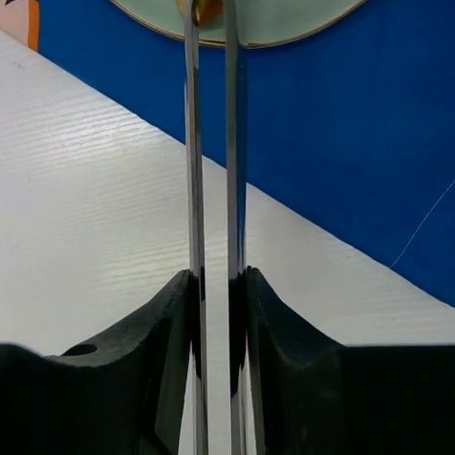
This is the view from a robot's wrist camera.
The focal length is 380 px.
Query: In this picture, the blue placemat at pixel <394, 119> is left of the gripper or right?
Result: right
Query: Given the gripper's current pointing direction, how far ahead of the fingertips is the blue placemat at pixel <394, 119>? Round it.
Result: 9 centimeters
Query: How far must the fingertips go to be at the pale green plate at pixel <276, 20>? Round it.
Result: 13 centimeters
